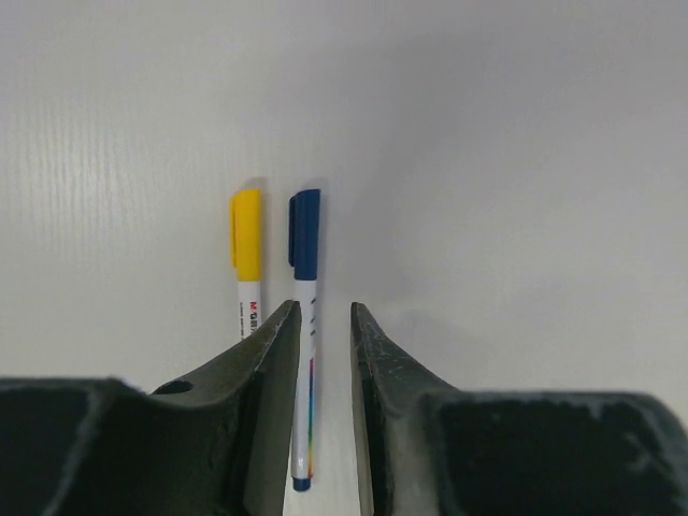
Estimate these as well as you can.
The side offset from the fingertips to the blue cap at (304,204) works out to 0.02 metres to the left.
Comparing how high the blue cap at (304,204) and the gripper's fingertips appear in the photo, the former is higher.
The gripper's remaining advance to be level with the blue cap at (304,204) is 0.06 metres.
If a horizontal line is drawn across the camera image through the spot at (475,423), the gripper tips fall above it.
